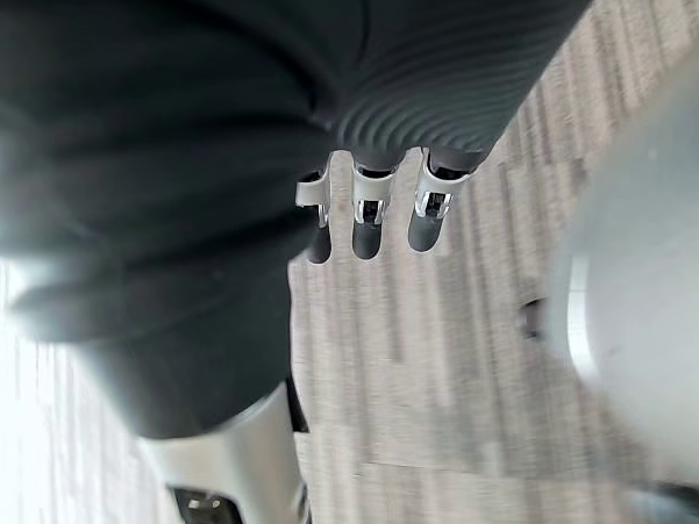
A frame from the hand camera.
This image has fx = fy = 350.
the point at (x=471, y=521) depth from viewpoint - 0.547 meters.
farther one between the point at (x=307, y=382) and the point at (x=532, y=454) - The point at (x=307, y=382).
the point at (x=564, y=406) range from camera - 0.510 meters.
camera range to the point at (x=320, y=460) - 0.670 meters.
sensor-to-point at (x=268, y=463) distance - 0.060 meters.
